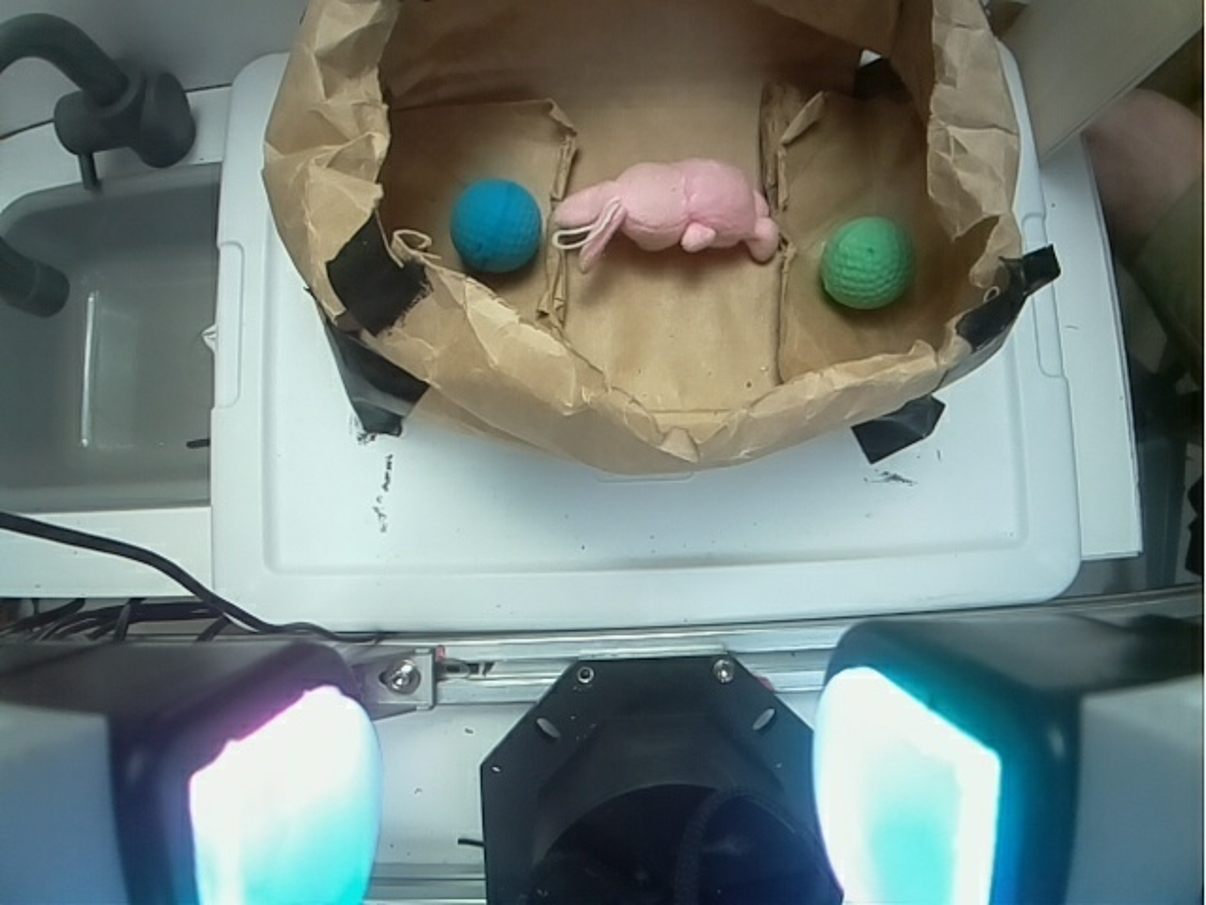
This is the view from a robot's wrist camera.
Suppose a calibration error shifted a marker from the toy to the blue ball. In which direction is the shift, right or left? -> left
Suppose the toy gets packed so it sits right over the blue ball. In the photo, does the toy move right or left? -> left
